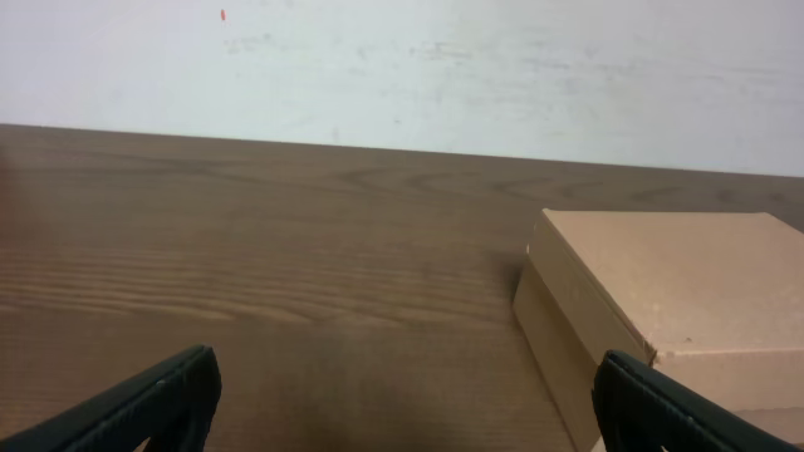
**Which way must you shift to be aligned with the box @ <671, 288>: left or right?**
Right

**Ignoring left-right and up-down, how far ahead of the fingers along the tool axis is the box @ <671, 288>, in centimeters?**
11.8cm

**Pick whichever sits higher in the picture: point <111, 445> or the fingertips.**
The fingertips

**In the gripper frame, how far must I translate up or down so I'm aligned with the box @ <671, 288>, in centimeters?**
5.8cm down

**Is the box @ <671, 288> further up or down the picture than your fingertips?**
Up

